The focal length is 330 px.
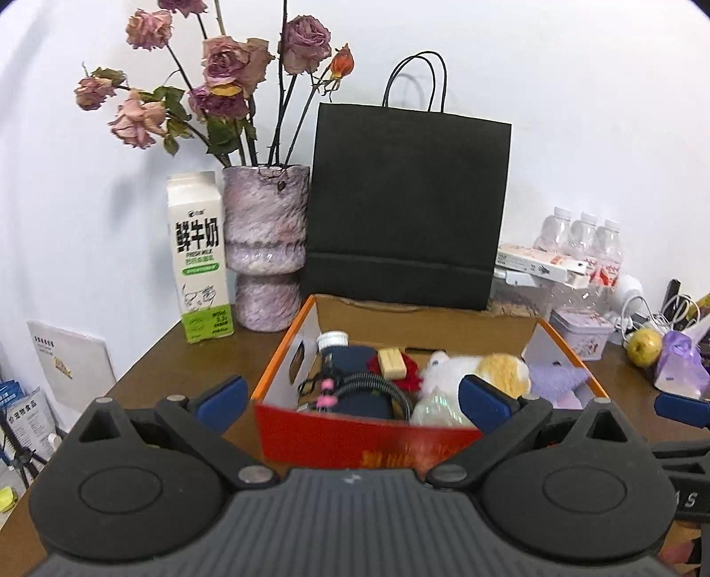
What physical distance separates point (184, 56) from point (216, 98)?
30.4 centimetres

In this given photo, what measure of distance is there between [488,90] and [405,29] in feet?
0.547

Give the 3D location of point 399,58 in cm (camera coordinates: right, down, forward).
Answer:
(7.2, -37.2, 41.9)

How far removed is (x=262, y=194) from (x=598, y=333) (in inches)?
21.24

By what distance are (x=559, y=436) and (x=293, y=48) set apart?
38.1 centimetres

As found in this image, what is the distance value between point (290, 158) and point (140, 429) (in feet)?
1.612

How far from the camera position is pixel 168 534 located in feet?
0.121

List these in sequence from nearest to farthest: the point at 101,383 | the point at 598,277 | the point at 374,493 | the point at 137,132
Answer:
the point at 374,493 < the point at 137,132 < the point at 598,277 < the point at 101,383

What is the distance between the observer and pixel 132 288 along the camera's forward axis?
596mm

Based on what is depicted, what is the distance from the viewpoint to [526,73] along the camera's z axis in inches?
15.86

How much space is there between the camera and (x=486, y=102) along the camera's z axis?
43.3 cm

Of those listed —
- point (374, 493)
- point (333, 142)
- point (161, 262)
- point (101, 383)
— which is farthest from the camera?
point (101, 383)

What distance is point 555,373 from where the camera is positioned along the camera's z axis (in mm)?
293

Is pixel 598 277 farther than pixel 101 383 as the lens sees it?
No

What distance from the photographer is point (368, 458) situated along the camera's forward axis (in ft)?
0.791

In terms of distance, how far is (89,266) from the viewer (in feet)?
1.916

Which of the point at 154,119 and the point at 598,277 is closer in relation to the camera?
the point at 154,119

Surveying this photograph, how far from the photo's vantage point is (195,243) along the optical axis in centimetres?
38.8

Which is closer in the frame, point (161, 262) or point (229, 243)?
point (229, 243)

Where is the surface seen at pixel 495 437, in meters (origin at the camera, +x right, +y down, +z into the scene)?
(0.036, 0.035, 0.072)

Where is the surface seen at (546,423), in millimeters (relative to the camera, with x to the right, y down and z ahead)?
(57, 38, 81)

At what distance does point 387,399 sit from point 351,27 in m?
0.537

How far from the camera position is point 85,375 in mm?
699
